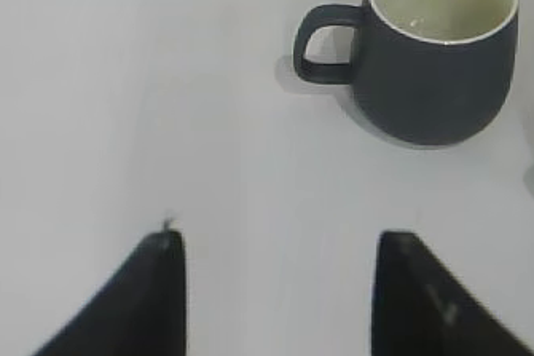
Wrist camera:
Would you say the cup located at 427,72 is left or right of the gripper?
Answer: right
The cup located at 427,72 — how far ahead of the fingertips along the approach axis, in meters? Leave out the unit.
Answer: 0.273
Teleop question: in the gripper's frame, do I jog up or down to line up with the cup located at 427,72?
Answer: down
